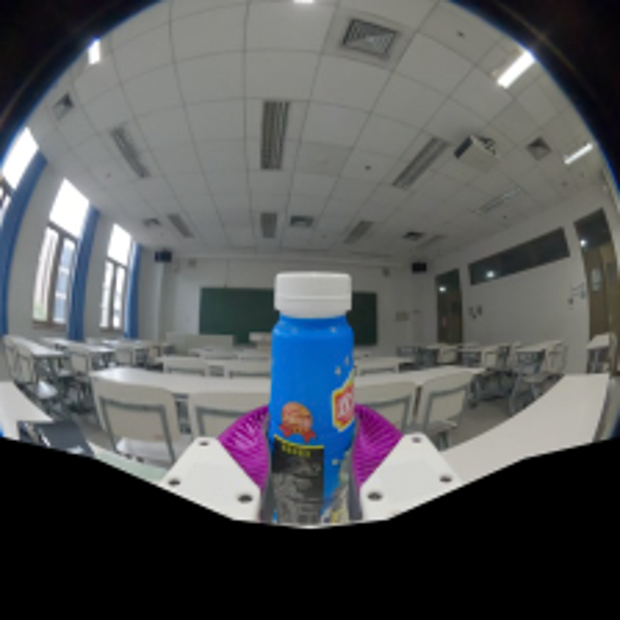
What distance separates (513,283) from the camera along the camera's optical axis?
13.393ft

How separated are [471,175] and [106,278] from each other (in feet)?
22.911

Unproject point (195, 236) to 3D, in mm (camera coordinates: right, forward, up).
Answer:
(-2589, 4849, 1630)

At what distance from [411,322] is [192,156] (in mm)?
7758

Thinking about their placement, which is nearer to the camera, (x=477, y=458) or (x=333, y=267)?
(x=477, y=458)

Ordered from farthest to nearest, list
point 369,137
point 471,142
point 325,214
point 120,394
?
1. point 325,214
2. point 369,137
3. point 471,142
4. point 120,394

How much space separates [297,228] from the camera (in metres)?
4.827

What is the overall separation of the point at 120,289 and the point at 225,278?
9.938 feet

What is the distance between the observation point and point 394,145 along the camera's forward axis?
2.285 meters

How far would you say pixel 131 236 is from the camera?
4.275 meters

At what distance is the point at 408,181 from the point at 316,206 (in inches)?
64.11

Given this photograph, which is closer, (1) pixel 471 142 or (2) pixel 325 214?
(1) pixel 471 142

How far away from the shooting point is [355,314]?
7.383m

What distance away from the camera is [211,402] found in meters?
0.951

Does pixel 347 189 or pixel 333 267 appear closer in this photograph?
pixel 347 189

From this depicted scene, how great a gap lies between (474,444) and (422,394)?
2.925ft

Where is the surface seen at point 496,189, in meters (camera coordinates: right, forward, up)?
(3.091, 2.687, 1.981)

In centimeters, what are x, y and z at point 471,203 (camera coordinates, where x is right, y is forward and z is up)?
(293.5, 334.9, 192.1)

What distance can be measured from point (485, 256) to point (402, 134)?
15.095 ft

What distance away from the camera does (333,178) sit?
3.136 metres

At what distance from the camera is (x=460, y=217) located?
3.934 metres

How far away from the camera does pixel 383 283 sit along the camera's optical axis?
7.684 meters

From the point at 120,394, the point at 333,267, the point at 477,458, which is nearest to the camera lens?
the point at 477,458
